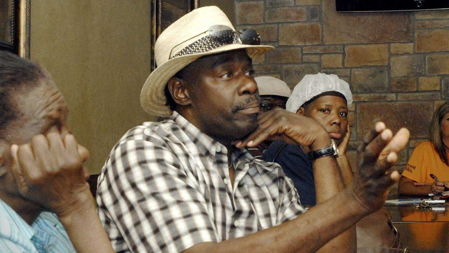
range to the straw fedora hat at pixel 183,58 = 2.35 metres
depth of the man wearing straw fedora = 2.29 metres
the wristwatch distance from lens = 2.45 metres
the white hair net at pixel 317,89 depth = 3.72 metres
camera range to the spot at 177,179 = 2.14 metres
